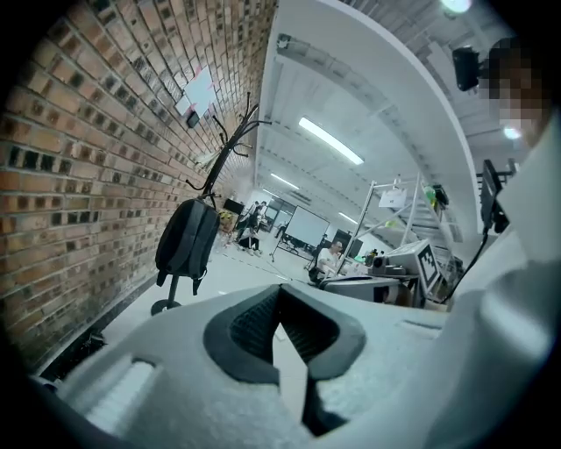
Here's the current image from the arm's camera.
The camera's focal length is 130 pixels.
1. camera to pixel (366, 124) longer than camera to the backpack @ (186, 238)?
Yes
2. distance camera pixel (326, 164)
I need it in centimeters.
That's 310.4 cm.
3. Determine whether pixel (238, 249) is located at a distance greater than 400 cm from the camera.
No
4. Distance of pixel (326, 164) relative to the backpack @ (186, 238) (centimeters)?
roughly 339.7 cm
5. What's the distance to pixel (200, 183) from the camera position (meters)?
About 1.240 m from the camera.
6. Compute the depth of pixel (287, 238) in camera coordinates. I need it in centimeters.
Roughly 416.1 cm.
